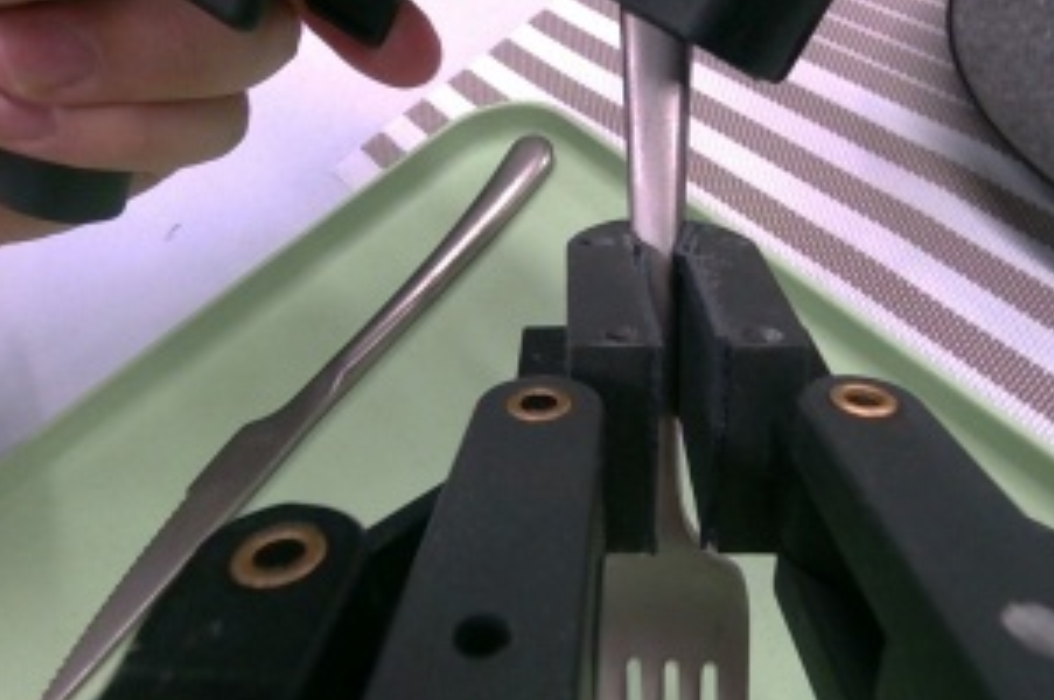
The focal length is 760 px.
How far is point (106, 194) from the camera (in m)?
0.158
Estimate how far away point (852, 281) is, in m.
0.222
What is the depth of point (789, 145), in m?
0.257
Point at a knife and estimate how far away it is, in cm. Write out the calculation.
Pixel: (334, 393)
Edges: (68, 655), (545, 142)
Size in pixels = √((545 − 68)² + (655 − 142)²) = 700 px
Real size ≈ 21.2 cm
Depth = focal length × real size ÷ size in pixels = 760 × 21.2 ÷ 700 = 23.0 cm
